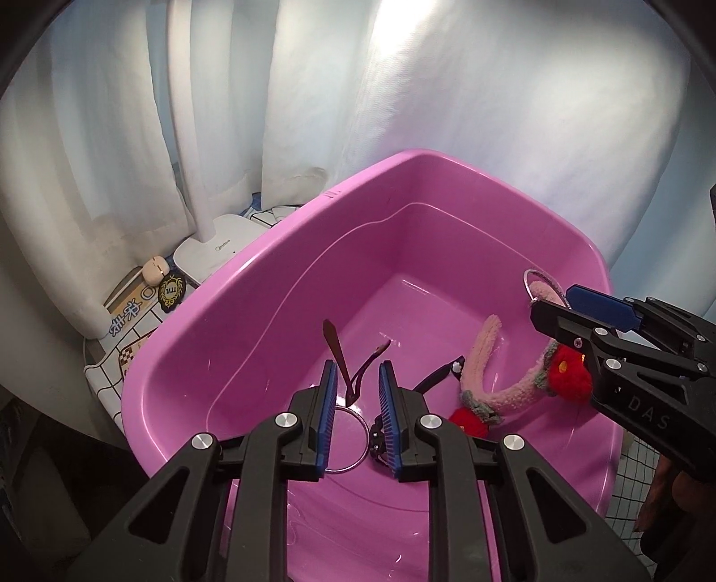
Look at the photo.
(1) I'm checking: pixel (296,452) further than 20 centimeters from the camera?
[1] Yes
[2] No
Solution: [2] No
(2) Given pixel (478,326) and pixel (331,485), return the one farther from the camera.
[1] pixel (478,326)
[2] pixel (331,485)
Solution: [1] pixel (478,326)
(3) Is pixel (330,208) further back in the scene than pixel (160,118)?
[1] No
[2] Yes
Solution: [1] No
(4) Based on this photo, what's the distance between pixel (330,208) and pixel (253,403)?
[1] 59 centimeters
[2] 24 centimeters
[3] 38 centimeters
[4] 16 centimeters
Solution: [4] 16 centimeters
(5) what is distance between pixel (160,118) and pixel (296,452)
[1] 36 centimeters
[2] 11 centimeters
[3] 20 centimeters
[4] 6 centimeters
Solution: [1] 36 centimeters
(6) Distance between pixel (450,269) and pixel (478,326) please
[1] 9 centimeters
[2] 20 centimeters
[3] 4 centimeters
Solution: [1] 9 centimeters
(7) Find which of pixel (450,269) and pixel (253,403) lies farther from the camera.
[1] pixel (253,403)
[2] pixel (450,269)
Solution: [2] pixel (450,269)
